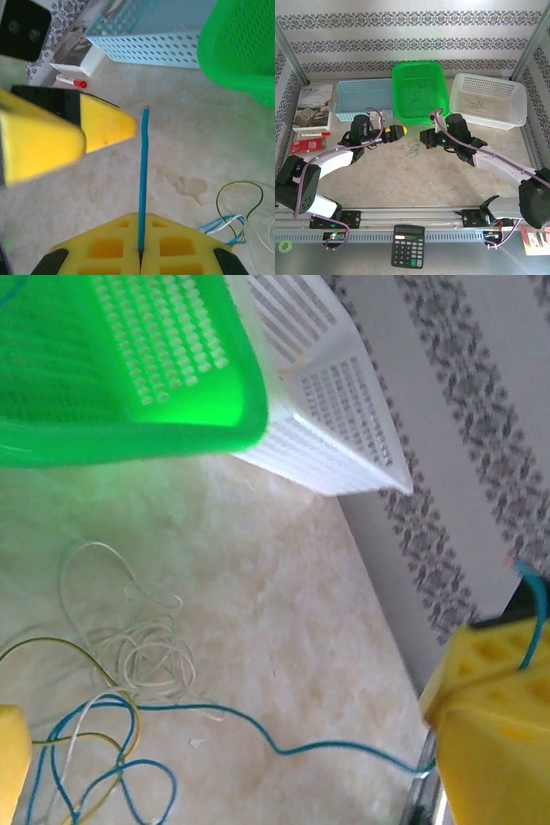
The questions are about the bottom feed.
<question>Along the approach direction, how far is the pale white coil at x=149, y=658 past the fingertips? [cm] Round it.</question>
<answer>16cm along the approach axis.</answer>
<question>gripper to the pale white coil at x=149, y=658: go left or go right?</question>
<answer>Left, I think.</answer>
